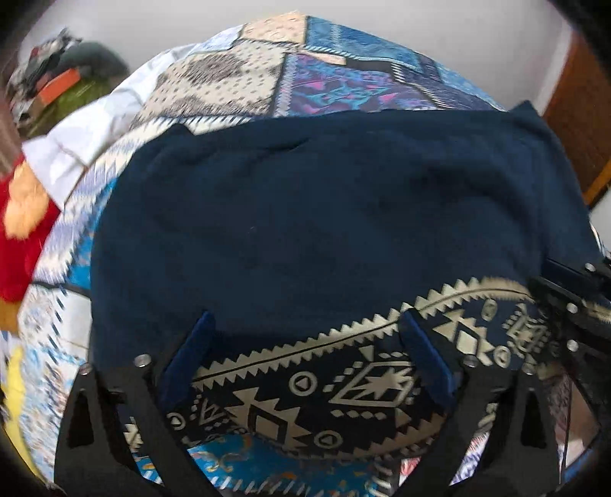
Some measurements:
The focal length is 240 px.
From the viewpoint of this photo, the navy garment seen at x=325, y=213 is 11.8 centimeters away.
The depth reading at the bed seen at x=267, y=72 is 28.7 centimeters.
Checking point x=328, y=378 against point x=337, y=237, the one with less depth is point x=328, y=378.
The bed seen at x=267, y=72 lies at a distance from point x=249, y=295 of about 34.5 centimeters.
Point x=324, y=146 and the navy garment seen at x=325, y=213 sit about 4.6 centimeters from each other.
